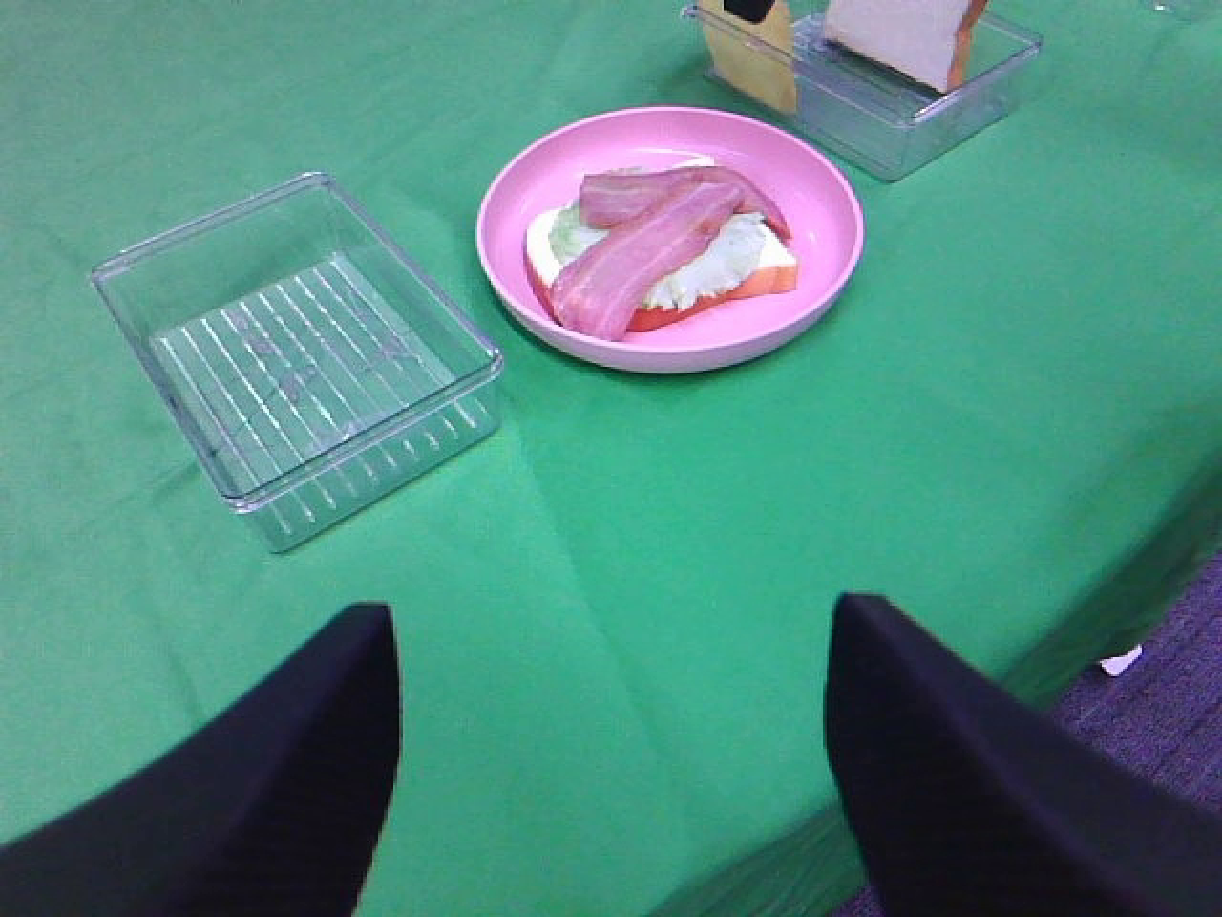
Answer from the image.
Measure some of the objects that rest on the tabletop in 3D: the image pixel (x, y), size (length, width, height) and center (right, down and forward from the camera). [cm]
- clear plastic tray: [310, 367], [19.1, 13.3, 4.9], [-15.4, -5.6, 47.0] cm

